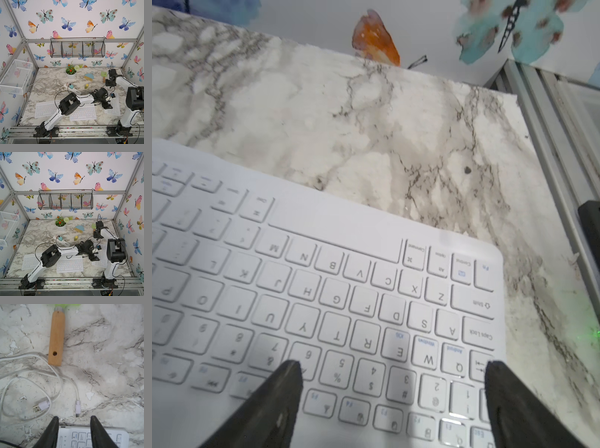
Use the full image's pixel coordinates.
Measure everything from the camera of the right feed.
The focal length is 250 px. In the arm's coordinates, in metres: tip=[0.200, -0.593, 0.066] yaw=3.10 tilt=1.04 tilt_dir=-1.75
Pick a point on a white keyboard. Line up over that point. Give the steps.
White keyboard: pixel (261, 294)
Where the gripper would land: (372, 377)
Offset right in the picture: about -0.064 m
Offset up in the picture: about 0.036 m
Picture right, in the arm's axes = (cos(yaw), sin(yaw)) = (cos(3.10), sin(3.10)) = (-0.999, 0.042)
Picture up, in the arm's axes = (-sin(yaw), cos(yaw)) = (-0.042, -0.999)
Move = offset right * picture right + offset up * picture up = -0.064 * (-0.999, 0.042) + 0.036 * (-0.042, -0.999) = (0.062, -0.039) m
Target = tip + move = (0.200, -0.593) + (0.062, -0.039) = (0.262, -0.632) m
Distance to move = sqrt(0.062^2 + (-0.039)^2) = 0.073 m
Lined up to begin with (within 0.02 m)? 0.073 >= 0.02, so no
